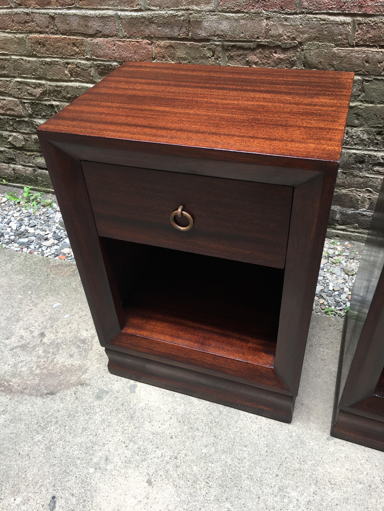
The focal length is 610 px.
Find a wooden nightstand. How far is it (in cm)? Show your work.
Position in the image: (233, 208)
Endpoints: (187, 65), (217, 402)
Size in the image = √((217 - 187)² + (402 - 65)²) = 338 px
Real size ≈ 61.5 cm
Depth = focal length × real size / size in the image = 610 × 61.5 / 338 = 111.0 cm
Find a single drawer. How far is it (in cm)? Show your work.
Position in the image: (201, 198)
Endpoints: (89, 193), (287, 230)
Size in the image = √((287 - 89)² + (230 - 193)²) = 201 px
Real size ≈ 34.8 cm
Depth = focal length × real size / size in the image = 610 × 34.8 / 201 = 105.6 cm
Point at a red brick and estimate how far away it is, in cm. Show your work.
Position in the image: (309, 29)
Endpoints: (267, 27), (349, 31)
Size in the image = √((349 - 267)² + (31 - 27)²) = 82 px
Real size ≈ 19.2 cm
Depth = focal length × real size / size in the image = 610 × 19.2 / 82 = 142.8 cm
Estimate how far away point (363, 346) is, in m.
1.105
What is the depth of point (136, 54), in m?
1.595
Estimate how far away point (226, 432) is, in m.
1.277
